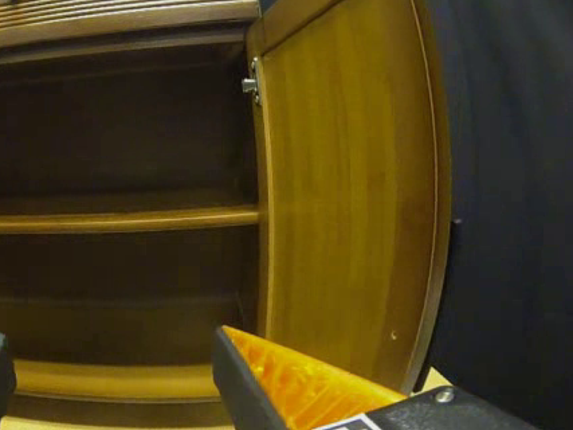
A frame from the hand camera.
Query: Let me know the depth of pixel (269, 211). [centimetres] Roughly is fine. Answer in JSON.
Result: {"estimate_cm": 47}
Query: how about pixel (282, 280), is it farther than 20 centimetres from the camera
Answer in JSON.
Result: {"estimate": true}
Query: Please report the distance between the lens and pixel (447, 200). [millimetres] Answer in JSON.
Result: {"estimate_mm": 215}
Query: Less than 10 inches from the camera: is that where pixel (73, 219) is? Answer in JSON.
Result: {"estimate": false}
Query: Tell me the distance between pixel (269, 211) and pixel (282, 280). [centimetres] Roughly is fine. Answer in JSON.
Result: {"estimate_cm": 9}
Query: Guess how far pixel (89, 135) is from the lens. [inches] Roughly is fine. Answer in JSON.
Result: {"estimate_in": 30}
